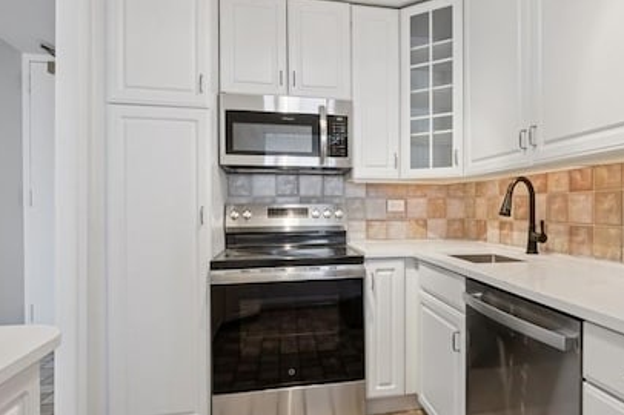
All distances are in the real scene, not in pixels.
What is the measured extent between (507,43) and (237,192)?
5.62 feet

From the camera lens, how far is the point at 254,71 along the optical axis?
2.31m

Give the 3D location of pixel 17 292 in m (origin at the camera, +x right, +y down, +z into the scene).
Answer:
(-2.15, 0.63, 3.32)

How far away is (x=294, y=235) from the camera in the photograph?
2548mm

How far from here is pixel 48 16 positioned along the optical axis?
108 inches

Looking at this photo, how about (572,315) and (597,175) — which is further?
(597,175)

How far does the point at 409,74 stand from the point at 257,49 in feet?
2.98

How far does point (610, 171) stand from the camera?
1528 millimetres

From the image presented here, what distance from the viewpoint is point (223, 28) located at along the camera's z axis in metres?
2.29

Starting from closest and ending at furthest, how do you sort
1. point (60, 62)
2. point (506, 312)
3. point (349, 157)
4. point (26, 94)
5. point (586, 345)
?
point (586, 345)
point (506, 312)
point (60, 62)
point (349, 157)
point (26, 94)

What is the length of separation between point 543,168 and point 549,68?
0.43 metres

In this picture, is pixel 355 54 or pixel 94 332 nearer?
pixel 94 332

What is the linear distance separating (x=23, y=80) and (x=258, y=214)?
215 centimetres

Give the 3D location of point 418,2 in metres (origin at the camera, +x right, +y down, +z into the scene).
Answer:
(0.66, -1.24, 2.35)

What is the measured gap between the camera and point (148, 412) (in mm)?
2033

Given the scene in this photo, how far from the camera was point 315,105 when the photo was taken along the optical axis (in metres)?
2.31

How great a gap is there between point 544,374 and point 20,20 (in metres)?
3.47

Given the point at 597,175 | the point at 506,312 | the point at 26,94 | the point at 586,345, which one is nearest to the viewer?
the point at 586,345

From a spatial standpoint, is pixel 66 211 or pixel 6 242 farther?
pixel 6 242

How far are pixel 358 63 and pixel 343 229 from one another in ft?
3.39

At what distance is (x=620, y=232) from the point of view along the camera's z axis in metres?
1.48

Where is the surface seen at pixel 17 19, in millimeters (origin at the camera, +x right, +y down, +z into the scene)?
(-1837, -1201, 2801)

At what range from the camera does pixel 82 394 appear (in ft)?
6.38
